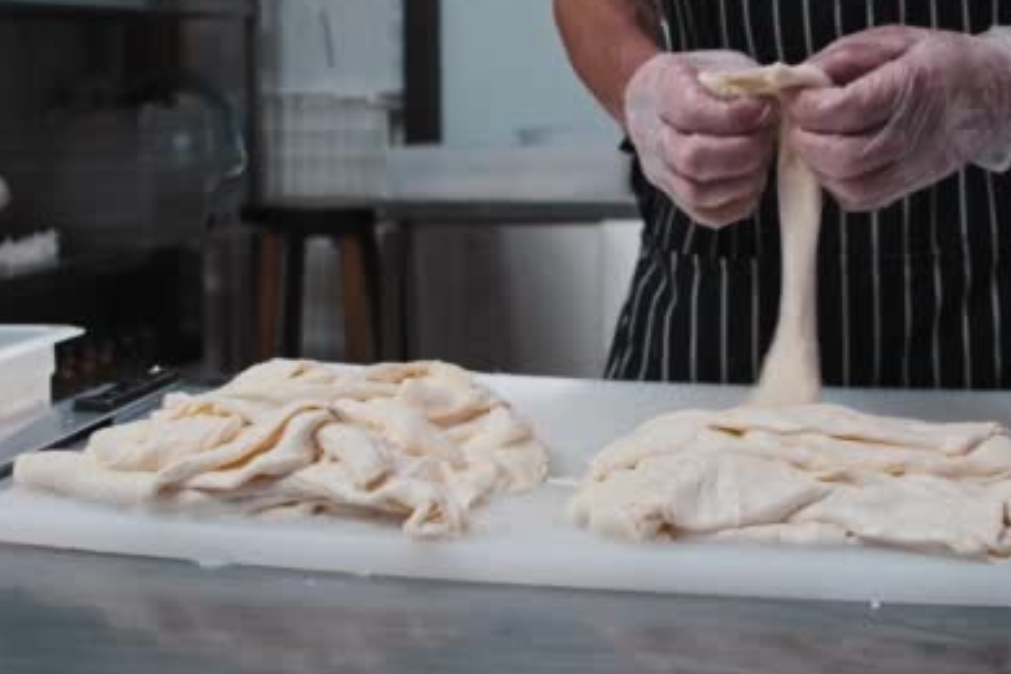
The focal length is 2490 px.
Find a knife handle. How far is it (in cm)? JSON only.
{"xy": [123, 392], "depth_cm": 147.4}
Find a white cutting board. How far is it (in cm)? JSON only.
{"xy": [594, 563], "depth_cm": 117.8}
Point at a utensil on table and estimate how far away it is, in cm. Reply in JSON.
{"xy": [63, 429], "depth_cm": 140.3}
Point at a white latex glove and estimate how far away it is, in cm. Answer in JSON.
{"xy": [916, 110], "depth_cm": 136.3}
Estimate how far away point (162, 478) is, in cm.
122.6
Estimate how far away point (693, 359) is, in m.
1.595
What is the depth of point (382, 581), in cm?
118.6
